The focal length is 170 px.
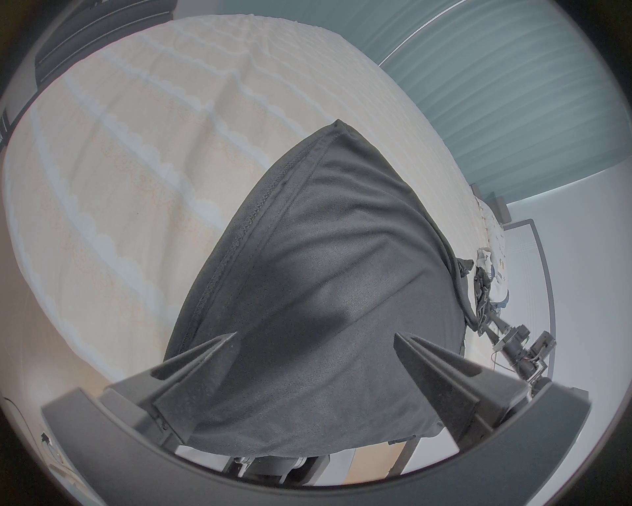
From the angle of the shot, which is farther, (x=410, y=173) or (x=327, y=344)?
(x=410, y=173)

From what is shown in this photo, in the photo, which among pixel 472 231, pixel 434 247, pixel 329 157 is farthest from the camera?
pixel 472 231

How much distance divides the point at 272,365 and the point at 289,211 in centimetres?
13.1

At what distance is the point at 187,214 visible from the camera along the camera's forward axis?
11.0 centimetres

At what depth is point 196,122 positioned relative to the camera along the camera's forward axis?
0.12m

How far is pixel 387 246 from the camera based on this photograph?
0.21m

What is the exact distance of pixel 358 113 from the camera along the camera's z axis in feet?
0.91

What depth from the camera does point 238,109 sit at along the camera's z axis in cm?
14.5

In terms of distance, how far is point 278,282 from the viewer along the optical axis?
0.13 meters

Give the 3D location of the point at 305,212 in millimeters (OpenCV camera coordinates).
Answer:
(-9, -39, 160)

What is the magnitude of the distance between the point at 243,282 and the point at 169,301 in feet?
0.18

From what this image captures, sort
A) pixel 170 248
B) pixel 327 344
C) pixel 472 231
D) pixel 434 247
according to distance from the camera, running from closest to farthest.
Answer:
pixel 170 248 → pixel 327 344 → pixel 434 247 → pixel 472 231

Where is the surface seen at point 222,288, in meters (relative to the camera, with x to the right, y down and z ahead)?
(-0.067, 0.025, 0.112)

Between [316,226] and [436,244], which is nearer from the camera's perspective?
[316,226]

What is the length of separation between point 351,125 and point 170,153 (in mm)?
272

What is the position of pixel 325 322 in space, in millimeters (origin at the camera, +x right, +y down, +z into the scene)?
(9, 62, 148)

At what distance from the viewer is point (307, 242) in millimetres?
154

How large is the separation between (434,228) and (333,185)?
25.0cm

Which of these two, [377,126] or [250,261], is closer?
[250,261]

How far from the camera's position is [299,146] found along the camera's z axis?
174 mm

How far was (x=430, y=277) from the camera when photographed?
10.40 inches

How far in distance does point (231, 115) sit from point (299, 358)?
0.813ft

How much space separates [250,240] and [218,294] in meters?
0.05
